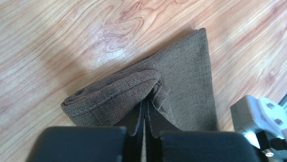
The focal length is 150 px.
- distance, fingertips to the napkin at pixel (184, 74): 2.3 inches
